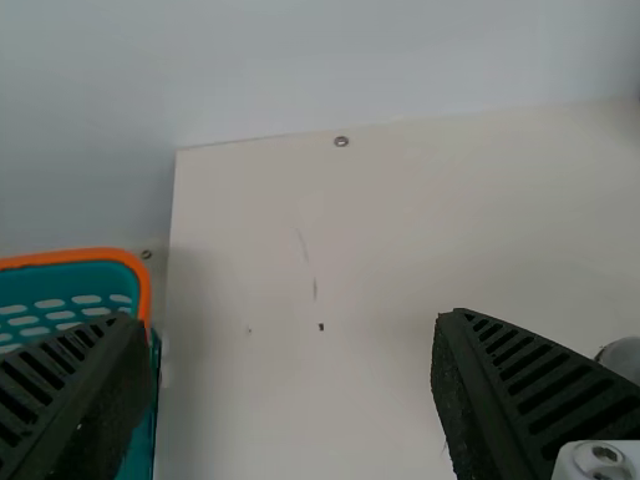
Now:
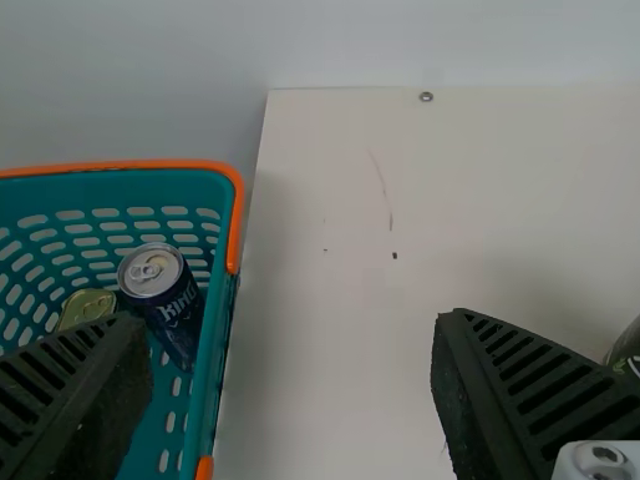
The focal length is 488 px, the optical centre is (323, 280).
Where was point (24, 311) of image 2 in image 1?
out of view
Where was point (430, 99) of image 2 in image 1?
[345, 143]
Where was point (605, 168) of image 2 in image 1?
[525, 204]
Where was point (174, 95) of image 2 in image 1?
[78, 164]
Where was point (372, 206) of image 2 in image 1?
[294, 273]
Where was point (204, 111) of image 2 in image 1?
[113, 176]
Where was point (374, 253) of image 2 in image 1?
[299, 327]
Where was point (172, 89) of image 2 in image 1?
[74, 158]
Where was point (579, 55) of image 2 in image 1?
[489, 87]
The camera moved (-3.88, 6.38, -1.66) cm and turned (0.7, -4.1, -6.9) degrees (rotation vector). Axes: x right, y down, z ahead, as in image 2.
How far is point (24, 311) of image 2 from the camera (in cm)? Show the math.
Match in image 1: out of view, so can't triangulate
Depth: about 47.6 cm
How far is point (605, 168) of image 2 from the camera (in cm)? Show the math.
Match in image 1: (525, 204)
Lens distortion: small
Corrected for the turn = (525, 204) rotated by (-0.7, 4.1, 6.9) degrees = (574, 235)
Shift in y = 235 - 168 = 67 px
Pixels from centre = 235 - 280 = -45 px
Depth = (focal length * move down - pixels from centre * move ahead) / shift = (488 * 6.38 - (-45) * (-1.66)) / 67 = (3113.44 - 74.7) / 67 = 3038.74 / 67 = 45.4 cm
